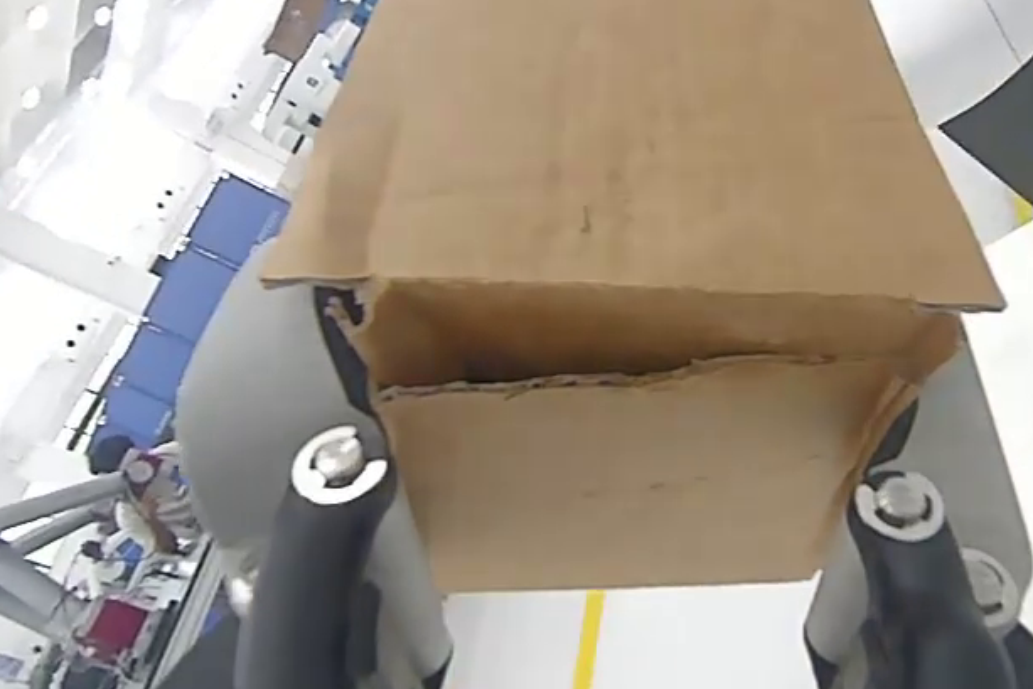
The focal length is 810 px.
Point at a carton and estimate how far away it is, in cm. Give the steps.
Location: (619, 164)
Edges: (260, 281), (983, 255)
Size in pixels = √((983 − 260)² + (281 − 255)²) = 723 px
Actual size ≈ 8.7 cm
Depth = focal length × actual size ÷ size in pixels = 810 × 8.7 ÷ 723 = 9.7 cm
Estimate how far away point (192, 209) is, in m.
6.87
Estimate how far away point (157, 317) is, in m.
6.09
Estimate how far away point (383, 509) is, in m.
0.08
